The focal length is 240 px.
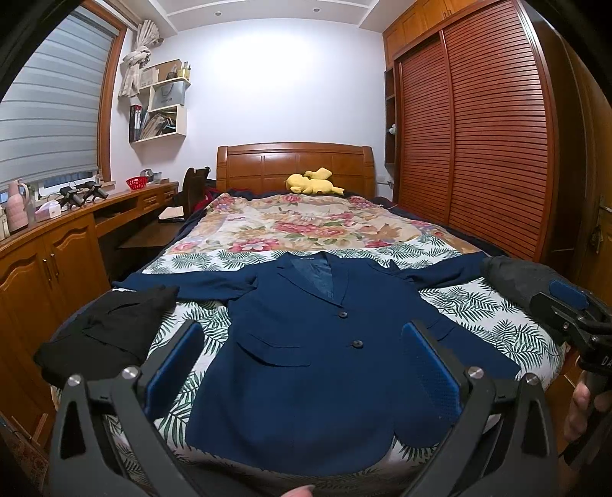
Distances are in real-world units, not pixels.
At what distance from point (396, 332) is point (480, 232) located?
3.103 feet

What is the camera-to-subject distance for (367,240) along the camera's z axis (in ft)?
3.440

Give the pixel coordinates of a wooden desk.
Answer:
[49, 244]

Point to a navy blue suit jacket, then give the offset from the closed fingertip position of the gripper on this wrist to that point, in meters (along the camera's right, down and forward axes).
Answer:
(306, 356), offset (0.005, 0.137, 0.240)

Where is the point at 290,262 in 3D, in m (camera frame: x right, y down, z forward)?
(-0.043, 0.028, 0.773)

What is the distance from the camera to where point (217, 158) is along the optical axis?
1.957 metres

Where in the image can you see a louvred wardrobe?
(489,133)

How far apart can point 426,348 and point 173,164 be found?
2.494 m

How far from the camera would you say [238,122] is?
191.8 centimetres

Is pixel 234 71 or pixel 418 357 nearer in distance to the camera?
pixel 418 357

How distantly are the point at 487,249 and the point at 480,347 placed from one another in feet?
2.077

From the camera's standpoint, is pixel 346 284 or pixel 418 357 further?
pixel 346 284

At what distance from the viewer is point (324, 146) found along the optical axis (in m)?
2.051

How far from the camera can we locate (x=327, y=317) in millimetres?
493

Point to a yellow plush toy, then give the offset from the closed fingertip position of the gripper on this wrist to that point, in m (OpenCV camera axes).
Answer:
(311,182), offset (0.072, -0.643, 1.799)

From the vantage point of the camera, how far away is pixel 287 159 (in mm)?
2023

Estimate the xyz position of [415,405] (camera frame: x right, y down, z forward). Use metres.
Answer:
(0.166, 0.224, 0.266)

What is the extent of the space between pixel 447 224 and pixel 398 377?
4.082ft

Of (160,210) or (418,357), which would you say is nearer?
(418,357)

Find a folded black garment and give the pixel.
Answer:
(103,337)

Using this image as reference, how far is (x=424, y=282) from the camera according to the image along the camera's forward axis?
619 mm

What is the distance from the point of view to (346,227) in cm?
125.3
